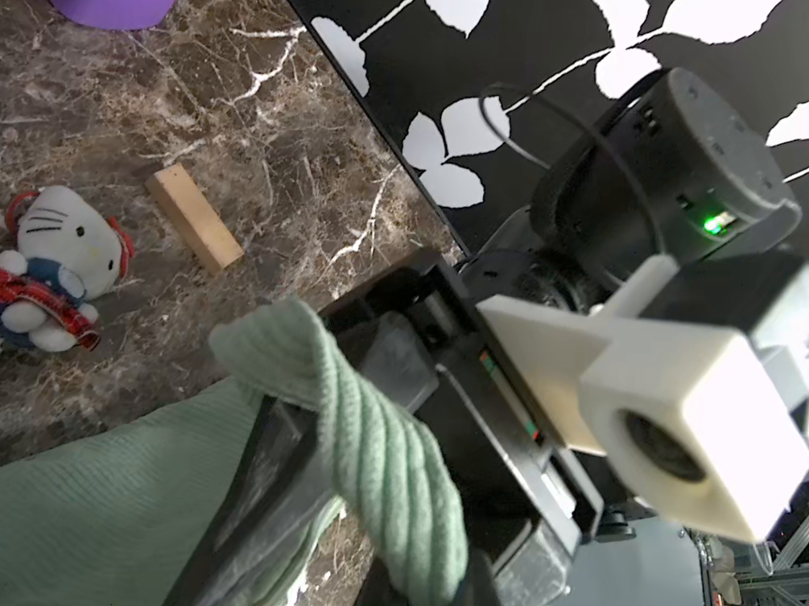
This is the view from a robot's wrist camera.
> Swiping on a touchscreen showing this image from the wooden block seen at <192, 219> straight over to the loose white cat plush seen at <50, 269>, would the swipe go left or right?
Left.
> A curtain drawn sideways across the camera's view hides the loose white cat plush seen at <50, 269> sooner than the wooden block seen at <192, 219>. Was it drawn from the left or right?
Left.
